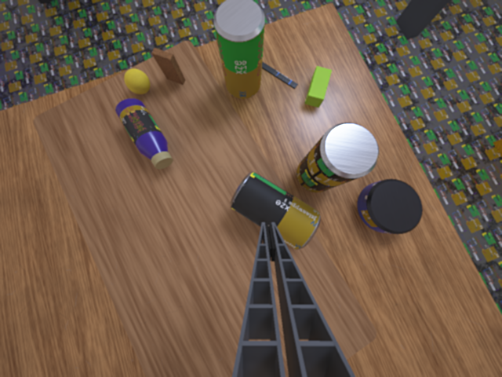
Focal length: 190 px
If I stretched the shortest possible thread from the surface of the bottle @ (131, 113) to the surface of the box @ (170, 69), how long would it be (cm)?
~7.0 cm.
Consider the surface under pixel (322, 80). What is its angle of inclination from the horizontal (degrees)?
~0 degrees.
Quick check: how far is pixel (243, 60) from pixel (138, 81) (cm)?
~19.1 cm.
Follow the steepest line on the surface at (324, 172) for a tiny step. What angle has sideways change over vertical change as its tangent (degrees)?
~0 degrees.
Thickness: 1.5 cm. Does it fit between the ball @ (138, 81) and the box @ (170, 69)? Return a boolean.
True
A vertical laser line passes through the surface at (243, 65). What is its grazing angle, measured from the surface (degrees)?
~0 degrees.
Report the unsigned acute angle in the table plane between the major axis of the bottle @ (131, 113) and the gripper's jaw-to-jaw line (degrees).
~56 degrees.
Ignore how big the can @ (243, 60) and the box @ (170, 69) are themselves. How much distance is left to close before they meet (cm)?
~7.7 cm.
